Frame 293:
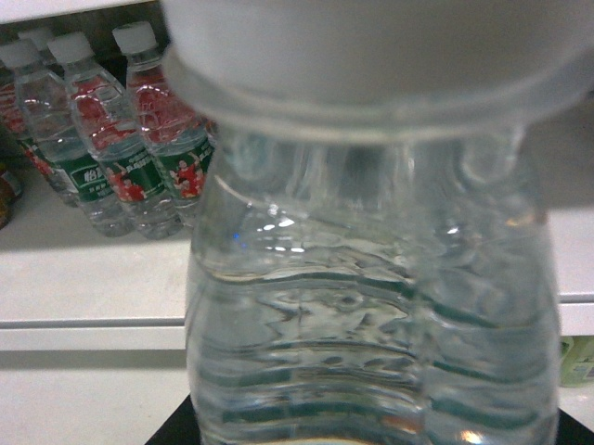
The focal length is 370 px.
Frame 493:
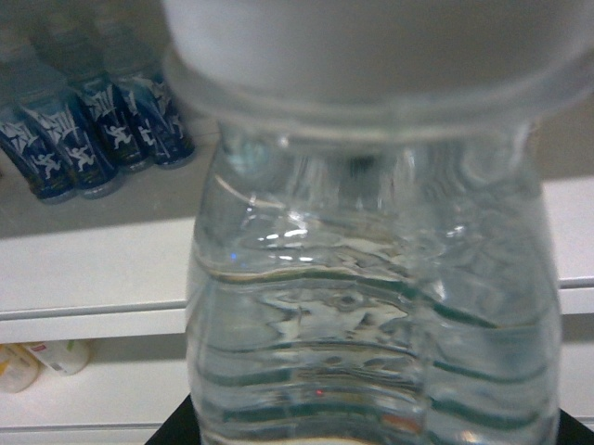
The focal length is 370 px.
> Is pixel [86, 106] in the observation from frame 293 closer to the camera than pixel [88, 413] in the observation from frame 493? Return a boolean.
true
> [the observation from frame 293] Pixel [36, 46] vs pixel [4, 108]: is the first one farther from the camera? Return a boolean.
false
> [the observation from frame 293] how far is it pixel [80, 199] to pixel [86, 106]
128mm
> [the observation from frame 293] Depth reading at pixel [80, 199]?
428mm
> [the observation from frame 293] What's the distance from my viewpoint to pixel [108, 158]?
373mm
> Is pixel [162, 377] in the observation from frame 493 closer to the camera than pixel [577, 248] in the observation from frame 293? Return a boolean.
false
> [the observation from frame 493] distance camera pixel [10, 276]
453mm
